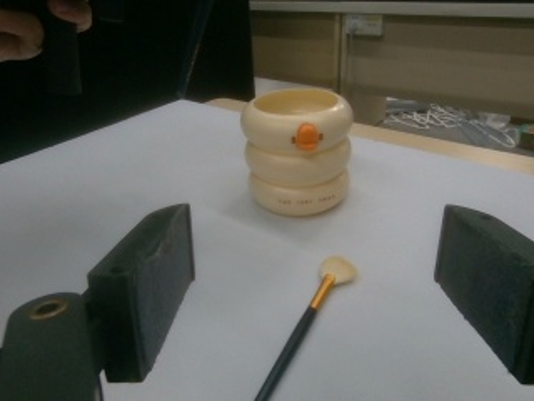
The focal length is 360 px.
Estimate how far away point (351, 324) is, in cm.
24.0
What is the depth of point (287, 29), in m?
1.79
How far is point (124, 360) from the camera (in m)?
0.07
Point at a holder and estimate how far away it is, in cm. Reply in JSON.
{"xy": [296, 151], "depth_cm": 30.4}
